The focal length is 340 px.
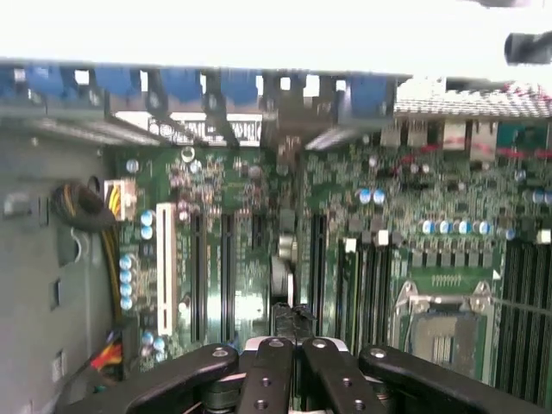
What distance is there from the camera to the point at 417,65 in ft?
0.268

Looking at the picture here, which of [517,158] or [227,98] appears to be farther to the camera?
[517,158]

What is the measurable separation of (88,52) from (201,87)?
0.040m

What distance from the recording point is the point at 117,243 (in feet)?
0.747

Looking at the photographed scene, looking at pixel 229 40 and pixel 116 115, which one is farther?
pixel 116 115

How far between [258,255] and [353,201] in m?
0.076

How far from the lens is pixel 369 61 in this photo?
8.1 cm

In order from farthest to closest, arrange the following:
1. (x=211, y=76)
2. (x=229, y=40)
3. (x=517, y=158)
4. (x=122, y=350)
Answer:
(x=517, y=158) → (x=122, y=350) → (x=211, y=76) → (x=229, y=40)

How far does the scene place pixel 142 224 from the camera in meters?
0.225

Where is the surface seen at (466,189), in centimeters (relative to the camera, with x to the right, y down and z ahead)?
(13.5, -1.5, 23.9)

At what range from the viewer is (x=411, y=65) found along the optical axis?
0.081 m

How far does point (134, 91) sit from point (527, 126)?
0.797 feet

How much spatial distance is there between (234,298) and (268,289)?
2.5 centimetres

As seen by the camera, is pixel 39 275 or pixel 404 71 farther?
pixel 39 275

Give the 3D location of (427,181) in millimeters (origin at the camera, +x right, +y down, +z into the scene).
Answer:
(106, -21, 236)

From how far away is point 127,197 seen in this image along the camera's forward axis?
0.212m

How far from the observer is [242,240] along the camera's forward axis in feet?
0.768

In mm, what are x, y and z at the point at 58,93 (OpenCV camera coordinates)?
(-71, -39, 110)

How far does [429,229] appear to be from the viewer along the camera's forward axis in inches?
9.19

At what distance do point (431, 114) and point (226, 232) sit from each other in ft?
0.483

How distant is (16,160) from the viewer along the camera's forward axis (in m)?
0.142

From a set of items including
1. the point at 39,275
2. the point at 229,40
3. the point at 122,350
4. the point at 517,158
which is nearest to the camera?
the point at 229,40
